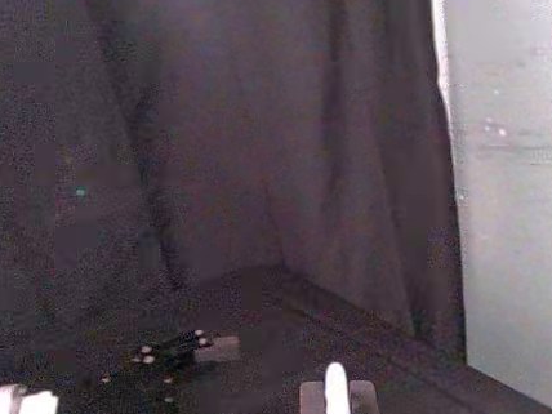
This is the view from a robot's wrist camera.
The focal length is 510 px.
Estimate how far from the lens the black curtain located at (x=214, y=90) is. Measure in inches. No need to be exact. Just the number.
31
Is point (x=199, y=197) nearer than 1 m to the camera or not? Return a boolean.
true
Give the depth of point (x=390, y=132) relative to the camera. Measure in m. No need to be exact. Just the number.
0.83
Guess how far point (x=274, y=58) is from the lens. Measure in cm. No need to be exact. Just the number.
79
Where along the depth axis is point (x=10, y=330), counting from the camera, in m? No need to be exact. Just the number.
0.75
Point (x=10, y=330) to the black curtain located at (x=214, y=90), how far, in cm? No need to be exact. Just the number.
46
